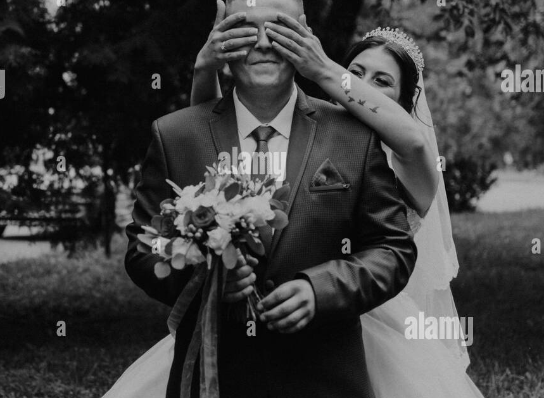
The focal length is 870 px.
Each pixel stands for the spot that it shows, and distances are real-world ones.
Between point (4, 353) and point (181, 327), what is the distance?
16.0 feet

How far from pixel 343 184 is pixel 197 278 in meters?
0.52

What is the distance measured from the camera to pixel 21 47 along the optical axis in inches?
235

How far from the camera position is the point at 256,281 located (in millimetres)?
2575

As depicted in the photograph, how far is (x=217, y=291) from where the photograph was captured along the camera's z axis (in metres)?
2.45

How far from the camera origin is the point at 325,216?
102 inches

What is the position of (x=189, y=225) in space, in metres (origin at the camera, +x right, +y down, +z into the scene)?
(-0.22, 0.07, 2.30)

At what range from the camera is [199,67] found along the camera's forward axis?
2860 millimetres

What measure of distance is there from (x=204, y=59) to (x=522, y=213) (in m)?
16.6

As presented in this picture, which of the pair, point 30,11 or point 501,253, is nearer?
point 30,11

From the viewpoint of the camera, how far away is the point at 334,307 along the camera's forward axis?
240 cm

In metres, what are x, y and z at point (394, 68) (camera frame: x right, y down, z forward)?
(0.54, -0.57, 3.79)

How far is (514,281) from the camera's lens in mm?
9908

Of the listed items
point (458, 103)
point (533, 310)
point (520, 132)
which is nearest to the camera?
point (533, 310)

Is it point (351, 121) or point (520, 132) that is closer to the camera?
point (351, 121)

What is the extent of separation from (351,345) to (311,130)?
68cm

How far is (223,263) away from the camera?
2.42m

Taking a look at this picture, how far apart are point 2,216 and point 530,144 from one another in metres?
36.9

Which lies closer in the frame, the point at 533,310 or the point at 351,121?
the point at 351,121

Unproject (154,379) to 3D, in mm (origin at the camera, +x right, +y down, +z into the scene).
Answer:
(-469, 717, 3438)

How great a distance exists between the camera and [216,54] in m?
2.65

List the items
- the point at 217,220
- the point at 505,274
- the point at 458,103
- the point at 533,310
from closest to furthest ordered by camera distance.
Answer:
the point at 217,220, the point at 533,310, the point at 505,274, the point at 458,103

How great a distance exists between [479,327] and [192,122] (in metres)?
5.63
